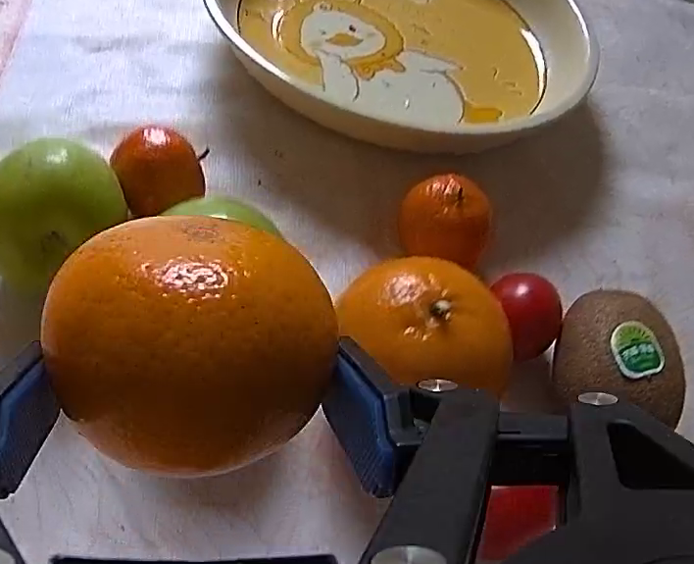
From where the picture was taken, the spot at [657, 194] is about 338 millimeters away.
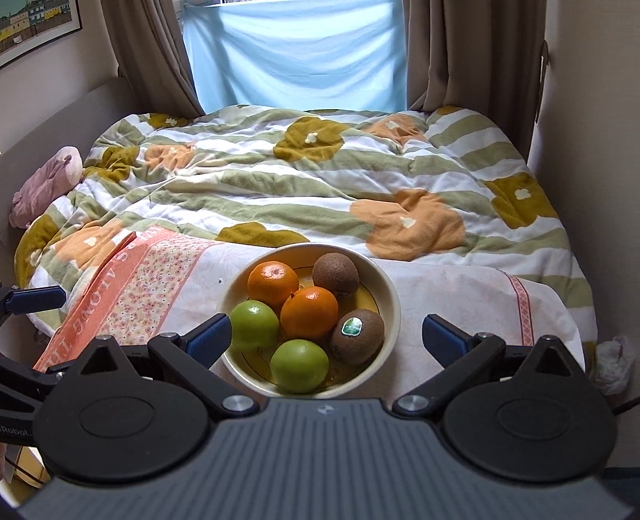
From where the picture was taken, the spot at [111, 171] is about 942 millimeters away.
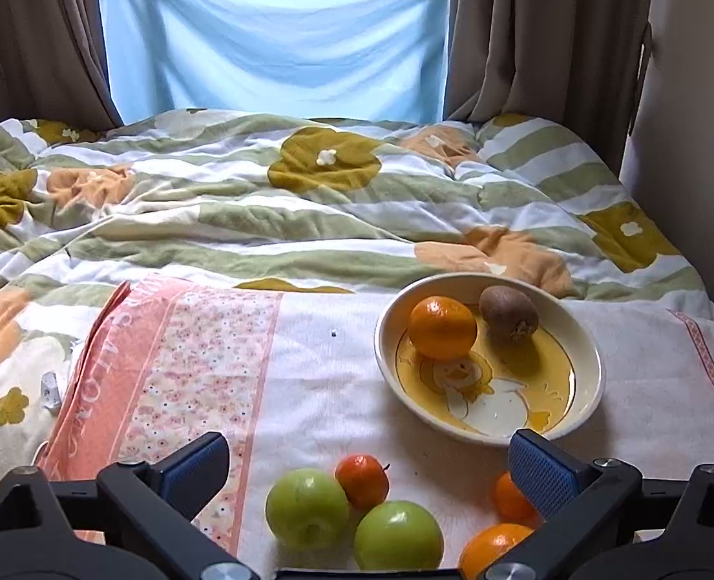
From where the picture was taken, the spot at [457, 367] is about 408 millimeters away.
